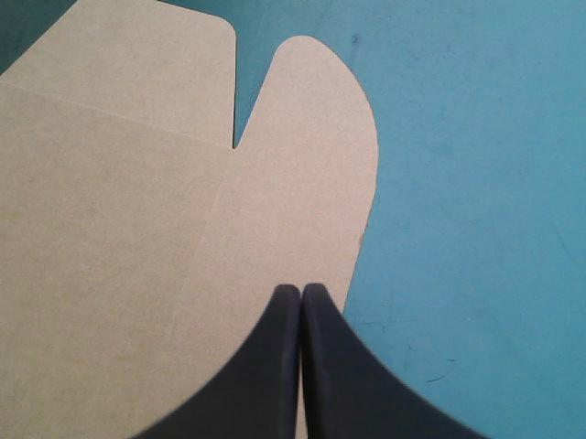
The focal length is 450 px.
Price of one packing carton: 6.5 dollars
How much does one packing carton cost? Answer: 6.5 dollars
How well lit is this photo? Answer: It is lit evenly enough to see the surfaces clearly, with a darker area at the top left.
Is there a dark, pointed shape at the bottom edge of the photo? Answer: Yes, there is.
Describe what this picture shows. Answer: A flat tan cardboard-like piece with a rounded flap and a notch lies on a blue surface, with dark gripper fingers at the bottom.
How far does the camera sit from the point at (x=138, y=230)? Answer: roughly 29.7 cm
